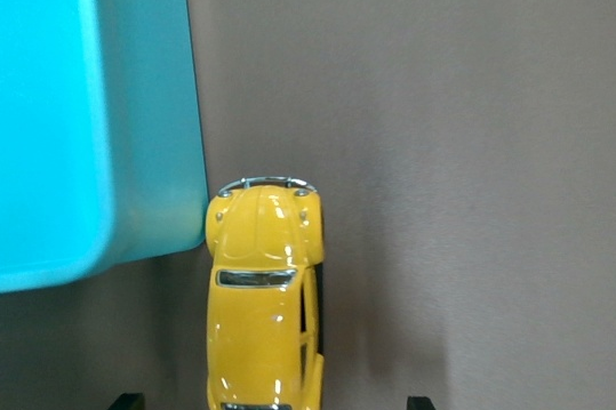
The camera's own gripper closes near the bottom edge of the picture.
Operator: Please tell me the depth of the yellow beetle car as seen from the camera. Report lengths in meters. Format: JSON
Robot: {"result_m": 0.16}
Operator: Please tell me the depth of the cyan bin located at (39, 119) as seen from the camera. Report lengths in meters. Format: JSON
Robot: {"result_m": 0.21}
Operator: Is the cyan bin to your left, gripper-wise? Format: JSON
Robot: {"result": true}
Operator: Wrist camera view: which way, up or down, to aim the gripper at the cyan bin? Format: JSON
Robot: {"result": "up"}
